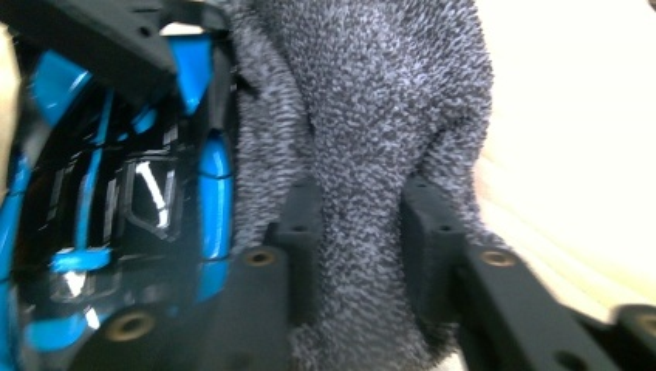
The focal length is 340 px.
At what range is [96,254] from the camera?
0.08 metres

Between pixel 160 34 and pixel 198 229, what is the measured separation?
0.05 m

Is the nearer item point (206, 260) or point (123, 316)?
point (123, 316)

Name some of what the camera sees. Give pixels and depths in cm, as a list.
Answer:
- car (101,201): 8.8 cm

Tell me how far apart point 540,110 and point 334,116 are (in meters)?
0.10

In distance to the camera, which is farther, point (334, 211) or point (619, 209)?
point (619, 209)

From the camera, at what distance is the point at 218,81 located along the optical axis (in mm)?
107

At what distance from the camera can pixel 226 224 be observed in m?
0.09

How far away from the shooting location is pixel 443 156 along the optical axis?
9.4 cm

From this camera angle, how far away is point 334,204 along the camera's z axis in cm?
8.8

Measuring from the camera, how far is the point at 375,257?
0.279 feet

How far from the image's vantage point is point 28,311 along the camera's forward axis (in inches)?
3.13

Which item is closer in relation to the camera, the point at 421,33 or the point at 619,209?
the point at 421,33

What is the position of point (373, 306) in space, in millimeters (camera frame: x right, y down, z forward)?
(11, 30, 83)

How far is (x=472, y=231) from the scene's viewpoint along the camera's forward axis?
3.57 inches

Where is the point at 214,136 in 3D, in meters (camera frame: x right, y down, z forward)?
(-0.034, -0.015, 0.101)

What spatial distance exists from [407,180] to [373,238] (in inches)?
0.75

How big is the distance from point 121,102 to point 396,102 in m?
0.08
